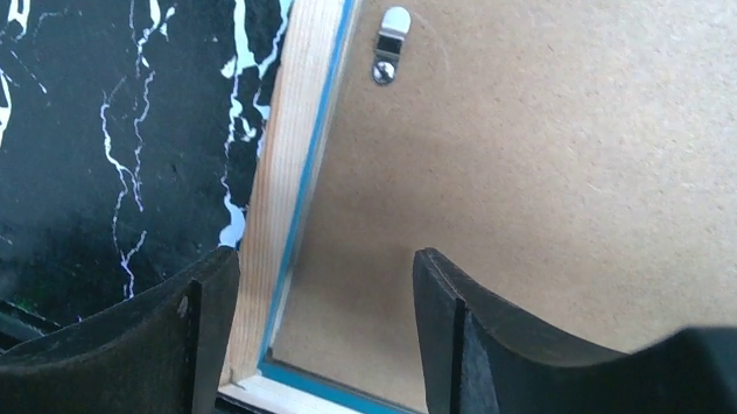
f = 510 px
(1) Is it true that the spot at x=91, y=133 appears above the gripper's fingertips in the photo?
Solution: yes
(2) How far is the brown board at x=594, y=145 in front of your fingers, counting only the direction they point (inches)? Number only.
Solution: 0.9
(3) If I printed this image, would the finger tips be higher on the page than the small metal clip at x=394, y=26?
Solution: no
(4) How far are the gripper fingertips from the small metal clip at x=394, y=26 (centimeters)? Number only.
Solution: 7.2
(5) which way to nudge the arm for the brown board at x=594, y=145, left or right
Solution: right
